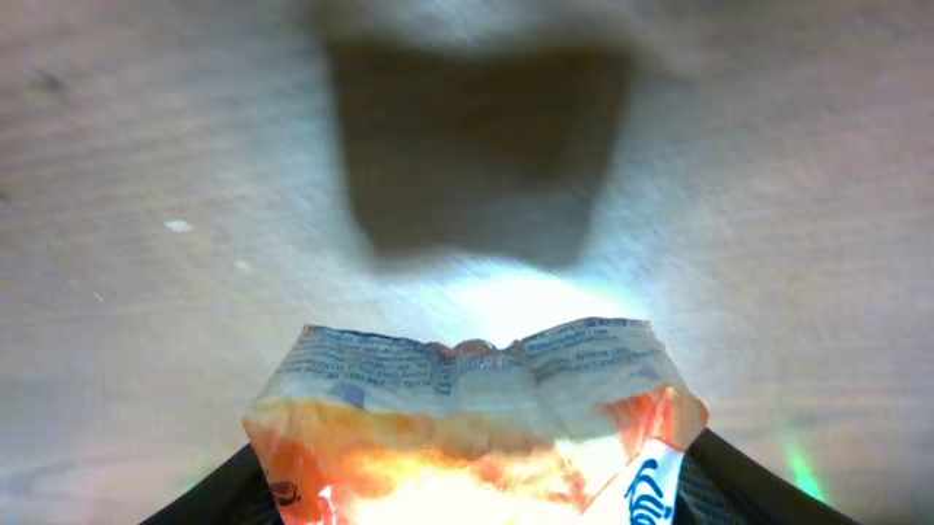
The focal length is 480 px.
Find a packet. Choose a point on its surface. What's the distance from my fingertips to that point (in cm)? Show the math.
Where the fingertips would meet: at (461, 434), depth: about 9.5 cm
Packet: at (410, 430), depth: about 6.3 cm
Forward = object depth - fingertip depth = 6.3 - 9.5 = -3.2 cm
Right of the fingertips: about -0.7 cm
Down from the fingertips: about -1.2 cm
Straight-line distance = sqrt(forward^2 + right^2 + down^2) = sqrt((-3.2)^2 + (-0.7)^2 + (-1.2)^2) = 3.5 cm
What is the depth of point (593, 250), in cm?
11.3
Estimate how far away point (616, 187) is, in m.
0.100
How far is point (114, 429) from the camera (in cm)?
19.5
